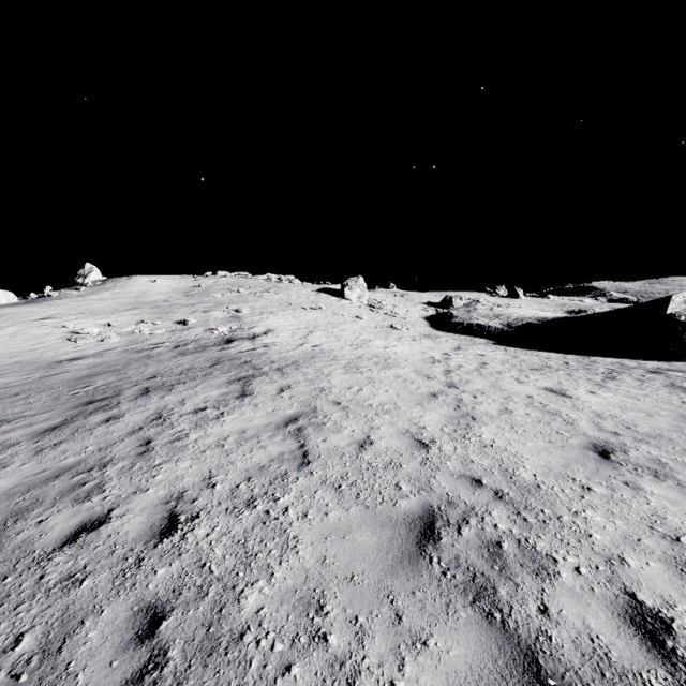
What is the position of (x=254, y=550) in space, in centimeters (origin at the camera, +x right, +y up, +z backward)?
(-97, -229, -378)

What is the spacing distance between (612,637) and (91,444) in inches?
315

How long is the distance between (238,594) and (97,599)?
1366 millimetres

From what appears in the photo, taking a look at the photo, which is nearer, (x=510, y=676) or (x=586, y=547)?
(x=510, y=676)

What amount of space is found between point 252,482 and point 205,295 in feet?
119

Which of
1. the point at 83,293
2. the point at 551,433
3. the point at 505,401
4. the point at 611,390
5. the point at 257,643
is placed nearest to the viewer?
the point at 257,643

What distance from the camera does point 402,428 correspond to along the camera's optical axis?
6.99 m

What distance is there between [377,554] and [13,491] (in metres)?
5.58

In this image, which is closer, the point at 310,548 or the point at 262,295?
the point at 310,548

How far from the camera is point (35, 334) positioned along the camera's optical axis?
19.2 meters

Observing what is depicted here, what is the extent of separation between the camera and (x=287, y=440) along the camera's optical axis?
6527 mm

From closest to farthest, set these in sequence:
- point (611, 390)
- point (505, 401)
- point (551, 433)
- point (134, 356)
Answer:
point (551, 433), point (505, 401), point (611, 390), point (134, 356)

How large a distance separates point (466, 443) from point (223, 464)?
4.32 meters

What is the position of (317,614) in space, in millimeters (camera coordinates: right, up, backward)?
(-218, -2352, -2969)

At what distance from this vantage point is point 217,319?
25.9 metres

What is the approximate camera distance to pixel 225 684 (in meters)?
2.46

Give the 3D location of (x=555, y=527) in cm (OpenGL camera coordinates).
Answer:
(243, -211, -392)

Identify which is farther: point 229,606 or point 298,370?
point 298,370

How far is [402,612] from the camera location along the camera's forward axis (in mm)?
2951

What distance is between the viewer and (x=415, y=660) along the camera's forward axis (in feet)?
8.38

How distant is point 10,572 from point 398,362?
12.4 meters

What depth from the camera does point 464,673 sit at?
2453mm

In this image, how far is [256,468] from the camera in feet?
18.1
